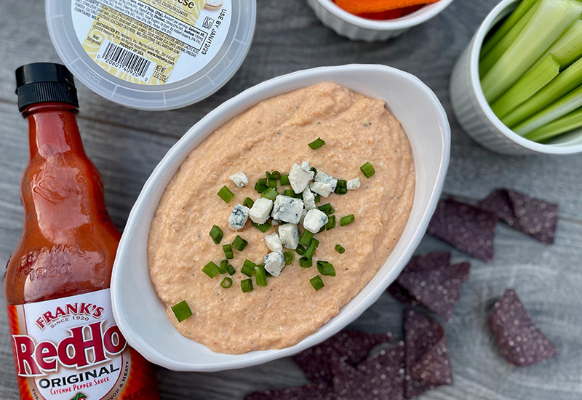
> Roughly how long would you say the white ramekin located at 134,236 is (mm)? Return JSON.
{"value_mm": 184}
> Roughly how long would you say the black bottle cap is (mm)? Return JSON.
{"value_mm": 27}
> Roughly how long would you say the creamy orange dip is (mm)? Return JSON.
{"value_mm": 142}
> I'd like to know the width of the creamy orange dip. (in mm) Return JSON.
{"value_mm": 101}
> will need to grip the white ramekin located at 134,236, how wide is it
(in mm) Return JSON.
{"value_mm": 118}
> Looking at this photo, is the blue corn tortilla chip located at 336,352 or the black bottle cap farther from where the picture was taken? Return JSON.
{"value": "blue corn tortilla chip"}
